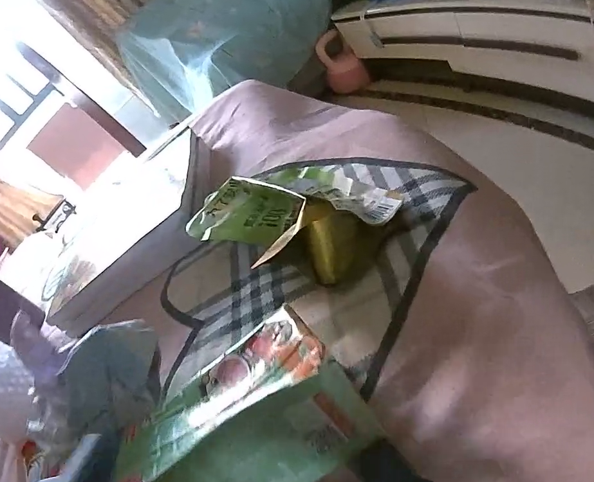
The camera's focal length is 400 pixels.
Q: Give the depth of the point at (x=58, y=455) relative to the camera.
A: approximately 12 cm
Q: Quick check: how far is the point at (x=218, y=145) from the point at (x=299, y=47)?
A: approximately 121 cm
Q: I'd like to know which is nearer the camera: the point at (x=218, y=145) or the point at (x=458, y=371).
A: the point at (x=458, y=371)
